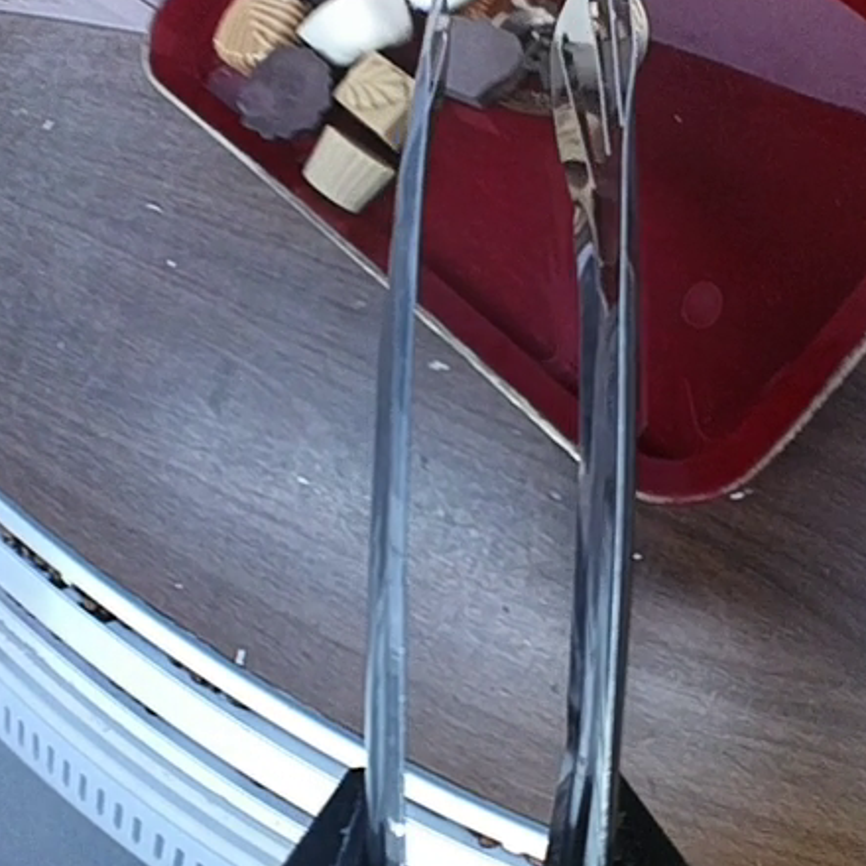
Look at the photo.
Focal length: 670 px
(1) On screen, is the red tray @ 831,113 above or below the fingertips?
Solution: In the photo, the red tray @ 831,113 is above the fingertips.
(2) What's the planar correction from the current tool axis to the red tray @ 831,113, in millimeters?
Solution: Move the gripper 96mm right and 108mm up.
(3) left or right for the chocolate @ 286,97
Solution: Easy: left.
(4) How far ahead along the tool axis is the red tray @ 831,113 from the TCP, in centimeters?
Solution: About 11.0cm.
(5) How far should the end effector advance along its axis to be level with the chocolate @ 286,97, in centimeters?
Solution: Roughly 13.1cm.
